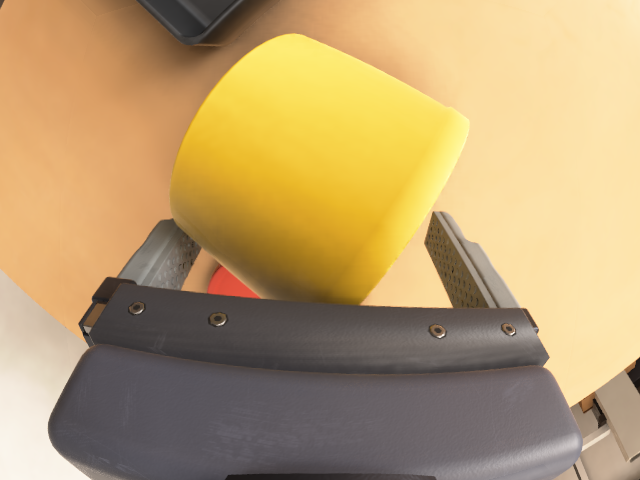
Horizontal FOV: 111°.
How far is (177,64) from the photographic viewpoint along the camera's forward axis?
145 mm

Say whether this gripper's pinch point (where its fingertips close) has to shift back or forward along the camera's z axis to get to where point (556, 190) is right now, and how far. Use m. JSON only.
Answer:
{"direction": "forward", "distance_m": 0.024}

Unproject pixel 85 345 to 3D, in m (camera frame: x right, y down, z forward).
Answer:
(-0.828, 0.373, 0.924)

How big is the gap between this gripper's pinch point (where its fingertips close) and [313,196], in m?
0.08

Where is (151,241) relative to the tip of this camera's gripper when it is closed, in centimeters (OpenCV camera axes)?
(-6.5, 1.1, -4.8)

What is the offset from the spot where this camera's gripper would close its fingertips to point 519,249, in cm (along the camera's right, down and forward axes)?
(14.6, 1.8, 4.9)

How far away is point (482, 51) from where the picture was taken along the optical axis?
0.14 metres

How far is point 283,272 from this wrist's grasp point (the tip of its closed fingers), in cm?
7.8

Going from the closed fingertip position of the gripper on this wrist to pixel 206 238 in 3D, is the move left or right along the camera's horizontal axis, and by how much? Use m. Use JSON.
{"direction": "left", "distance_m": 0.036}

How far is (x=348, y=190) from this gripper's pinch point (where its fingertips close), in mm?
86

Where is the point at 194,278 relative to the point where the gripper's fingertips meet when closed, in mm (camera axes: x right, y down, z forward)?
(-88, 38, 55)

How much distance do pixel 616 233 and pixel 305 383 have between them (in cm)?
30.4

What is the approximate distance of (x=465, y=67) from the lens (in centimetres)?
14.9

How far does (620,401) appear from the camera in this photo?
1170 mm

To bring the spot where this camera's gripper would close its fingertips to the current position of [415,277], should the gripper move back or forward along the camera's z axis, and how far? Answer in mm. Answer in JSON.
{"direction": "forward", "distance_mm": 59}

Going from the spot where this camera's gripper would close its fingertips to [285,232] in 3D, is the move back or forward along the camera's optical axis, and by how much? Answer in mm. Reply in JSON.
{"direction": "back", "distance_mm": 80}

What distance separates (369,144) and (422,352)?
50mm

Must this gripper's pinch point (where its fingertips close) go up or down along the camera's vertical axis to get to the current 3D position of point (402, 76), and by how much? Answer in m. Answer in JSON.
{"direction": "up", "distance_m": 0.074}

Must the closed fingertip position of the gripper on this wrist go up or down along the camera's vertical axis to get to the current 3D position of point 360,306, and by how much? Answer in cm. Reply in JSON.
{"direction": "down", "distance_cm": 2.7}

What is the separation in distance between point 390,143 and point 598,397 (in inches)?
88.02
